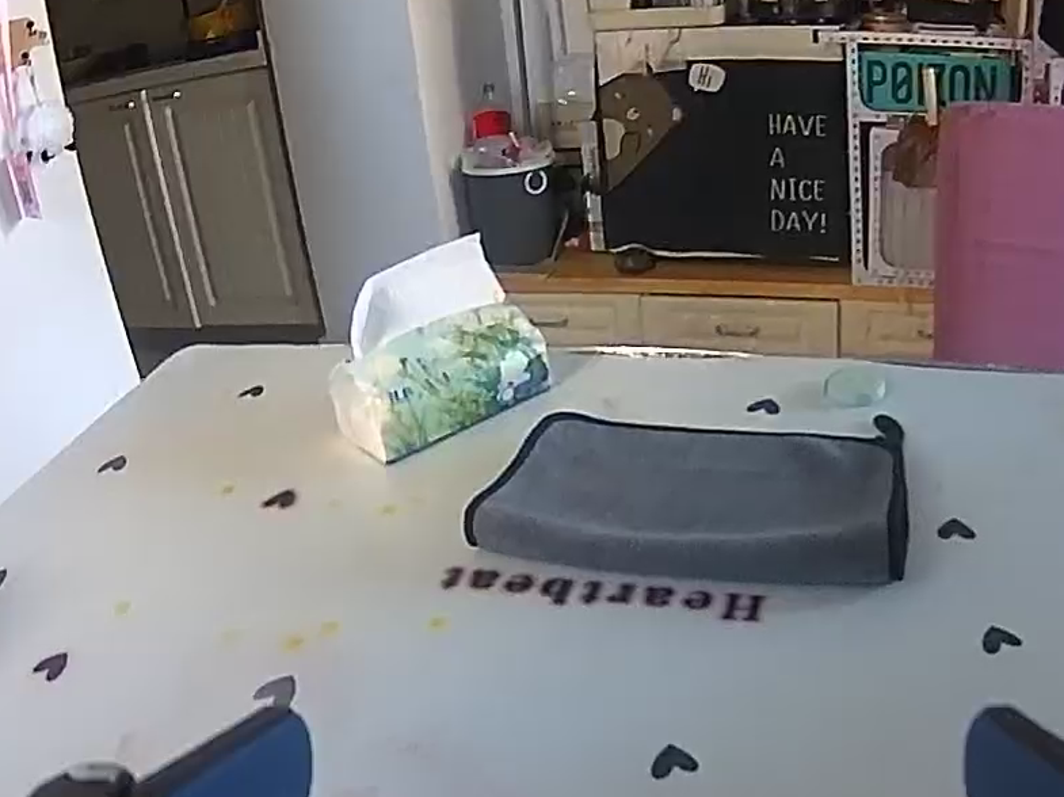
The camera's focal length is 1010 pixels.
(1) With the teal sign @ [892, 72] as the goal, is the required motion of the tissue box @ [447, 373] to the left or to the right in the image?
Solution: right
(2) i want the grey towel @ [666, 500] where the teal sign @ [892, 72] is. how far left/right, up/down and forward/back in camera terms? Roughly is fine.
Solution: right 0.51 m, up 0.87 m and forward 1.31 m
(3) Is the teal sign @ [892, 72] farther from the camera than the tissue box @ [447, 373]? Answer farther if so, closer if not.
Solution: farther
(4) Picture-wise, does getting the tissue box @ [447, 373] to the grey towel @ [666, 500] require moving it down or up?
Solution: down
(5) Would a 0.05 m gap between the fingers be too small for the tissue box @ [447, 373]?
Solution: yes
